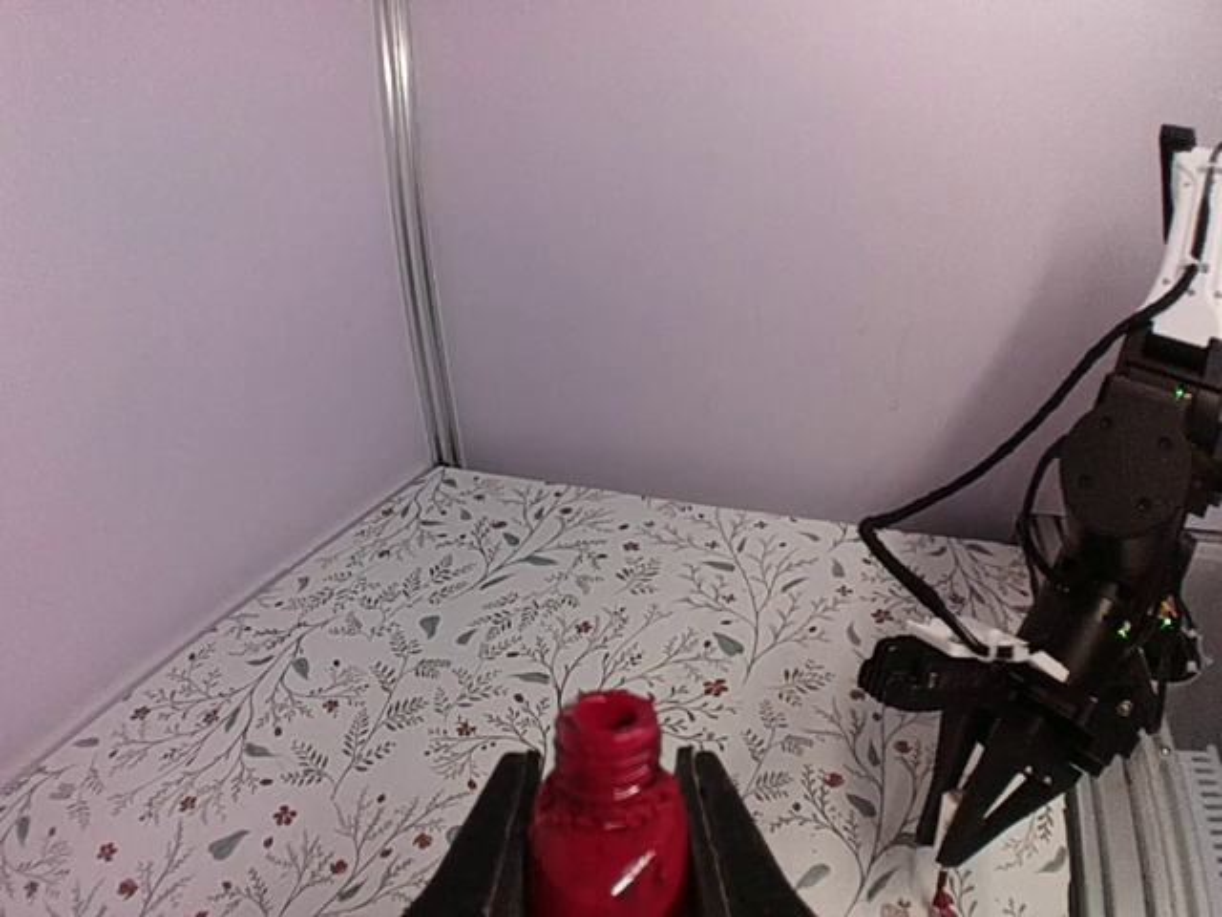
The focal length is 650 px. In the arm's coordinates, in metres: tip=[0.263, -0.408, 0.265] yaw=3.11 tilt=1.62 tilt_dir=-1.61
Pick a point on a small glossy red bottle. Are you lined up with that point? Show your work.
Small glossy red bottle: at (611, 851)
Going straight down, the gripper lands: below the picture
Gap right in the picture ≈ 0.002 m
Gap up in the picture ≈ -0.025 m, after correcting for the viewing angle (in raw pixels, the point is above the landing spot)
Picture right, in the arm's axes = (cos(yaw), sin(yaw)) = (cos(3.11), sin(3.11)) = (-1.000, 0.032)
Picture up, in the arm's axes = (-sin(yaw), cos(yaw)) = (-0.032, -1.000)
Move = gap right × picture right + gap up × picture up = 0.002 × (-1.000, 0.032) + (-0.025) × (-0.032, -1.000) = (-0.001, 0.025) m
Target = tip + move = (0.263, -0.408) + (-0.001, 0.025) = (0.262, -0.383) m
Length of the move = √((-0.001)² + 0.025²) = 0.025 m
Lined up (within 0.02 m)? 0.025 ≥ 0.02, so no
